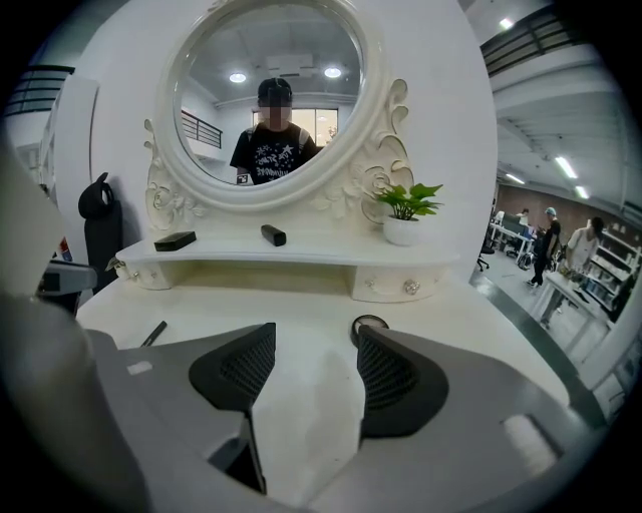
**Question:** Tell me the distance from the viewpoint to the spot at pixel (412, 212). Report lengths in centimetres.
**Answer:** approximately 21.4 cm

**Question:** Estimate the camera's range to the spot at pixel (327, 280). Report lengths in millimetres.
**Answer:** approximately 305 mm

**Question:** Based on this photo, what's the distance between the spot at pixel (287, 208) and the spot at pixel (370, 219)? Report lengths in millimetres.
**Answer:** approximately 168 mm

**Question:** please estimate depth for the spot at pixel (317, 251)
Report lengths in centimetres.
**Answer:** approximately 21.5 cm

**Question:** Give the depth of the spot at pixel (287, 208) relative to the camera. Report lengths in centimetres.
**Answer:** approximately 29.1 cm

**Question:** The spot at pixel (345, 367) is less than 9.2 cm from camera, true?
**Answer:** no

